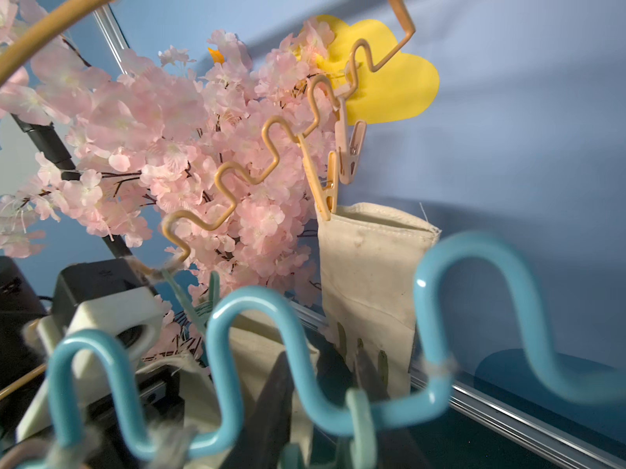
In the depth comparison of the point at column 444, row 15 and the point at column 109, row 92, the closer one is the point at column 109, row 92.
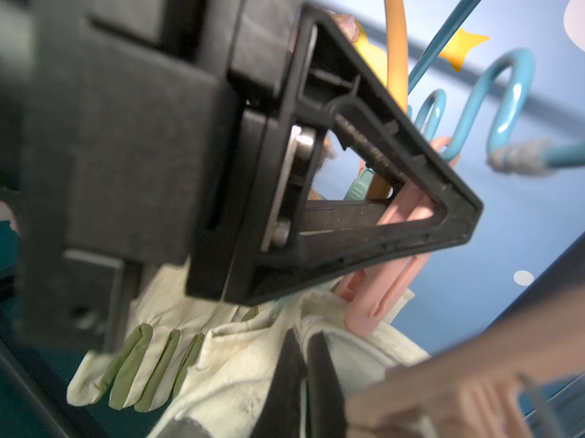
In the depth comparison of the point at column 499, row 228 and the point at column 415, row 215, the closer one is the point at column 415, row 215.
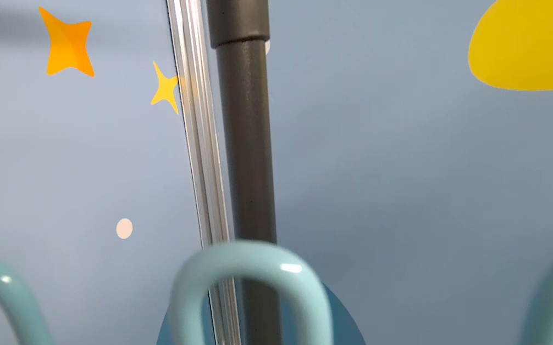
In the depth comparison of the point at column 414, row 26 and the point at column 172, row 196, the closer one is the point at column 414, row 26.
